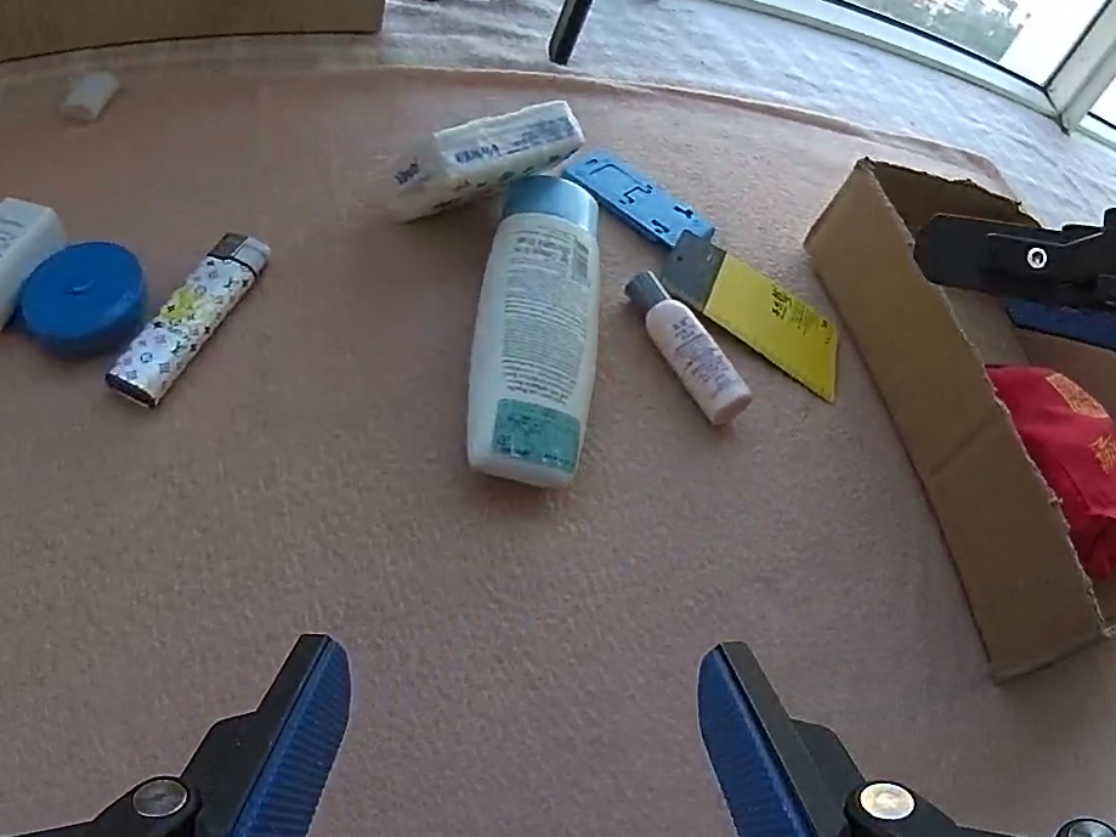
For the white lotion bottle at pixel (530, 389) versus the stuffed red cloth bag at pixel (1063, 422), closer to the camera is the white lotion bottle.
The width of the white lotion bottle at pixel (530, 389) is 45 mm.
